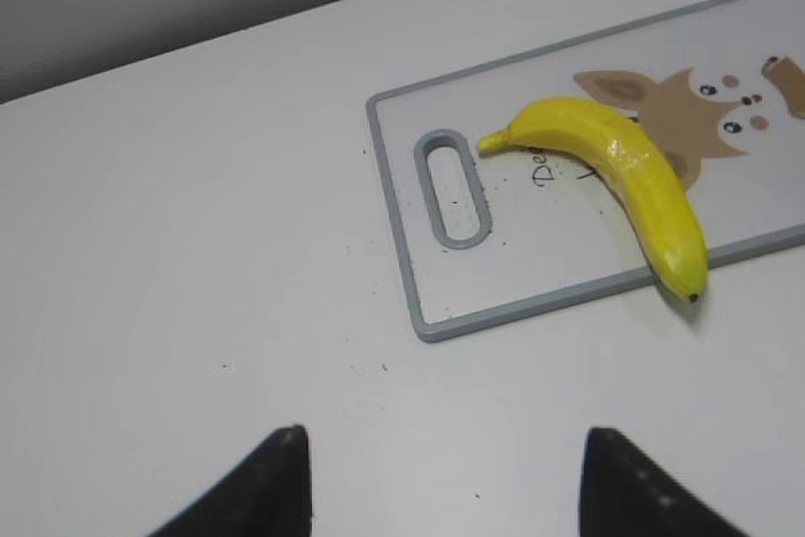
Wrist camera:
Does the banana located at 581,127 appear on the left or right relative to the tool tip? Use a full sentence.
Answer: To reach the banana located at 581,127, the hand has to go right.
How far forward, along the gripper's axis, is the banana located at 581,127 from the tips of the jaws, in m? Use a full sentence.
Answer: Along the gripper's pointing direction, the banana located at 581,127 lies ahead of the fingertips by 0.349 m.
